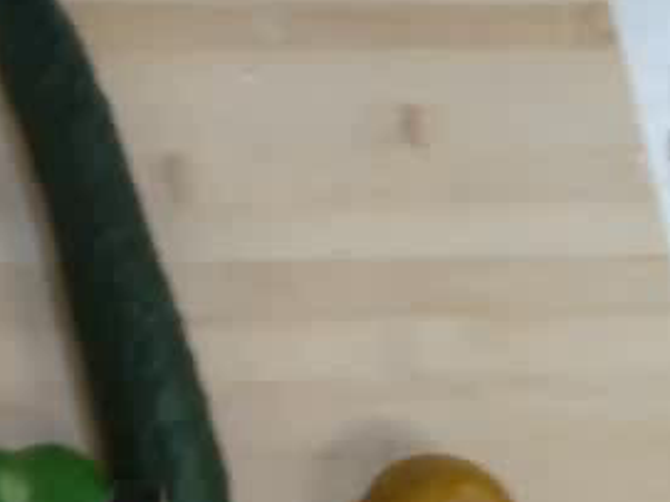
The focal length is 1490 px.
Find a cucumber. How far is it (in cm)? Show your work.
Pixel: (149, 404)
Endpoints: (61, 273), (154, 247)
Apparent span = √((154 - 61)² + (273 - 247)²) = 97 px
Real span ≈ 3.4 cm
Depth = focal length · real span / apparent span = 1490 · 3.4 / 97 = 52.2 cm
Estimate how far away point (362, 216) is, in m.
0.57
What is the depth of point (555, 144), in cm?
59.2
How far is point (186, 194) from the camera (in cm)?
56.9
